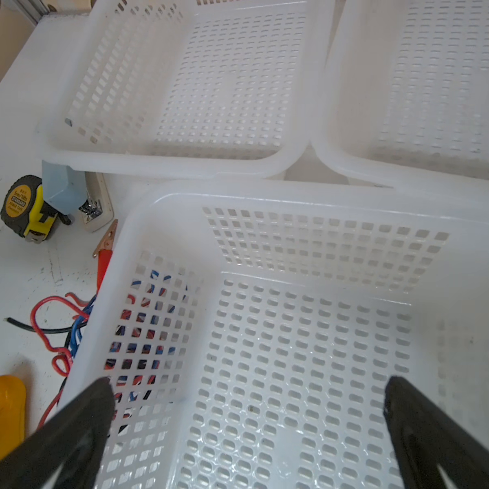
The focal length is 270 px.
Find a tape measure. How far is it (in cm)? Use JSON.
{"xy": [29, 216], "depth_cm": 33.4}
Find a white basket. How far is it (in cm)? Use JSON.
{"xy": [301, 291], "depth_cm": 25.3}
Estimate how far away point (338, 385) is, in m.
0.22
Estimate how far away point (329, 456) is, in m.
0.21
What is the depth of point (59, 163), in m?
0.25
